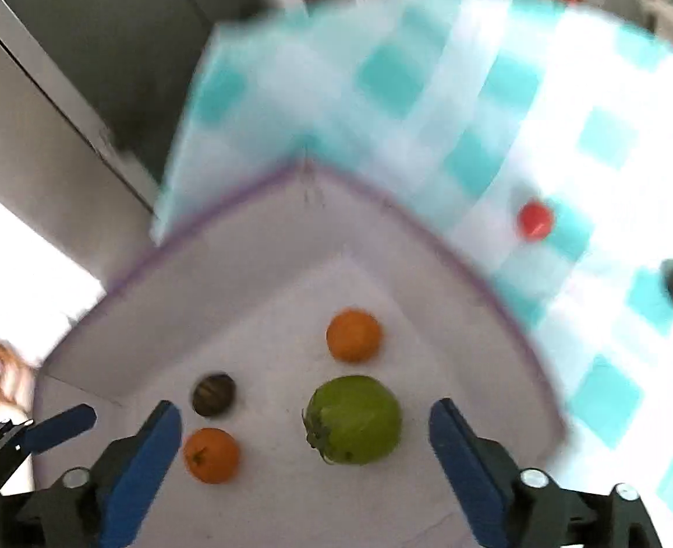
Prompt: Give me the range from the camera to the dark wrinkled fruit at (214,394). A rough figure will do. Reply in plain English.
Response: As far as I can tell, the dark wrinkled fruit at (214,394) is 11 inches from the camera.

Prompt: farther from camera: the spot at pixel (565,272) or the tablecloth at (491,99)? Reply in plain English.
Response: Ranking the spot at pixel (565,272) and the tablecloth at (491,99) by depth, the farther comes out as the tablecloth at (491,99).

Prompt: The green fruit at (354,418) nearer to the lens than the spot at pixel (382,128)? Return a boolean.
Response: true

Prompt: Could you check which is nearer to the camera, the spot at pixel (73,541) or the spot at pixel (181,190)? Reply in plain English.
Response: Between the spot at pixel (73,541) and the spot at pixel (181,190), the lens is nearest to the spot at pixel (73,541).

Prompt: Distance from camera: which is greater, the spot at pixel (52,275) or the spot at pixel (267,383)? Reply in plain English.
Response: Of the spot at pixel (52,275) and the spot at pixel (267,383), the camera is farther from the spot at pixel (52,275).

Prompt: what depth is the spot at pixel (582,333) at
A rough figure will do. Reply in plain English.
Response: Seen from the camera, the spot at pixel (582,333) lies at a depth of 9 inches.

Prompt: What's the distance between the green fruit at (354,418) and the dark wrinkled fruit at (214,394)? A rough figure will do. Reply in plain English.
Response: In the real scene, the green fruit at (354,418) and the dark wrinkled fruit at (214,394) are separated by 6 inches, point to point.

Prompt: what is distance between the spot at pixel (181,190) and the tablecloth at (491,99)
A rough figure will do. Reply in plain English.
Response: The segment joining the spot at pixel (181,190) and the tablecloth at (491,99) has a length of 12 inches.

